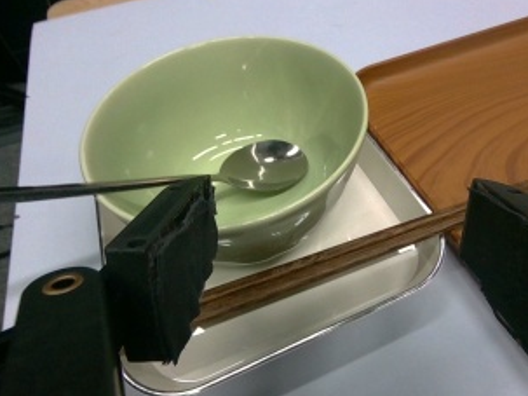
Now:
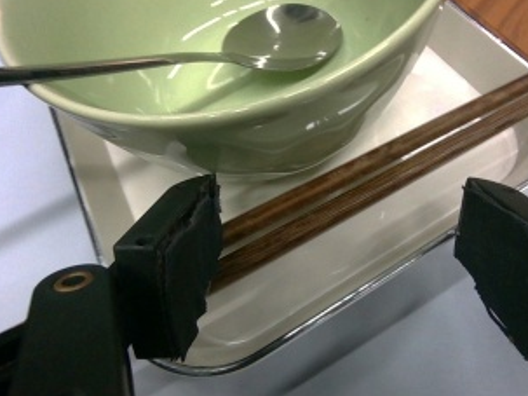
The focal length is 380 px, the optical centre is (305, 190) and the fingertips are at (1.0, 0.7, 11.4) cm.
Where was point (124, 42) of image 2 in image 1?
[155, 163]
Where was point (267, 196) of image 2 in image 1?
[232, 277]
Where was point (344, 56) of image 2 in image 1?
[306, 183]
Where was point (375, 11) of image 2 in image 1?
[330, 155]
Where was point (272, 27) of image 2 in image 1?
[259, 158]
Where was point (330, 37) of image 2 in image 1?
[299, 168]
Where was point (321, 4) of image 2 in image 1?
[297, 142]
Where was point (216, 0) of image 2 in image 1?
[220, 134]
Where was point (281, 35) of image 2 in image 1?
[265, 165]
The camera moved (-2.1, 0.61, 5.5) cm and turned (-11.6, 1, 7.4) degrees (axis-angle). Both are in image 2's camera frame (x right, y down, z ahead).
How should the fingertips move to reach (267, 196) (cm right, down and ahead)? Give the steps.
Match in image 1: (232, 277)
Lens distortion: small
With the camera's turn undone = (232, 277) rotated by (11.6, -1, -7.4) degrees = (234, 208)
Parallax in x = 234 - 267 = -33 px
Pixels from centre = 234 - 305 = -71 px
Depth = (focal length * move right - pixels from centre * move ahead) / parallax = (380 * (-2.1) - (-71) * 5.5) / (-33) = (-798 - (-390.5)) / (-33) = -407.5 / (-33) = 12.3 cm
Right of the camera = (x - centre x) * depth / focal length = (267 - 305) * 12.3 / 380 = -1.2 cm
Down from the camera = (y - centre y) * depth / focal length = (196 - 190) * 12.3 / 380 = 0.2 cm
Offset = (right, down, depth) - fingertips = (-1.2, 0.2, 12.3) - (1.0, 0.7, 11.4) = (-2.2, -0.5, 0.9) cm
Between the fingers? maybe
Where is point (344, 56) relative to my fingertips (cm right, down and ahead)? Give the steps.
Match in image 1: (306, 183)
Lens distortion: small
With the camera's turn undone = (306, 183) rotated by (11.6, -1, -7.4) degrees = (293, 105)
Parallax in x = 293 - 344 = -51 px
Pixels from centre = 293 - 305 = -12 px
Depth = (focal length * move right - pixels from centre * move ahead) / parallax = (380 * (-2.1) - (-12) * 5.5) / (-51) = (-798 - (-66)) / (-51) = -732 / (-51) = 14.4 cm
Right of the camera = (x - centre x) * depth / focal length = (344 - 305) * 14.4 / 380 = 1.5 cm
Down from the camera = (y - centre y) * depth / focal length = (56 - 190) * 14.4 / 380 = -5.1 cm
Offset = (right, down, depth) - fingertips = (1.5, -5.1, 14.4) - (1.0, 0.7, 11.4) = (0.5, -5.8, 3.0) cm
Between the fingers? no
